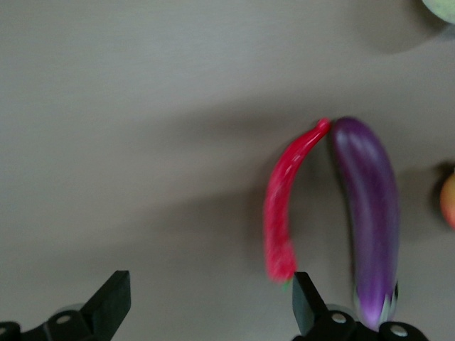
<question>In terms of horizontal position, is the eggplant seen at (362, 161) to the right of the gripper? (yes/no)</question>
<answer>Yes</answer>
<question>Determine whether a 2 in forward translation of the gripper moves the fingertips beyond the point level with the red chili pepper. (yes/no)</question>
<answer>No</answer>
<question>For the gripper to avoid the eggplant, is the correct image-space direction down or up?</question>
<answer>down</answer>
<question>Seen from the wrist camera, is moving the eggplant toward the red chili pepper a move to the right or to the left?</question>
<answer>left</answer>
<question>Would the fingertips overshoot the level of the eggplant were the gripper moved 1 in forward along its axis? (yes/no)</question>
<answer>No</answer>
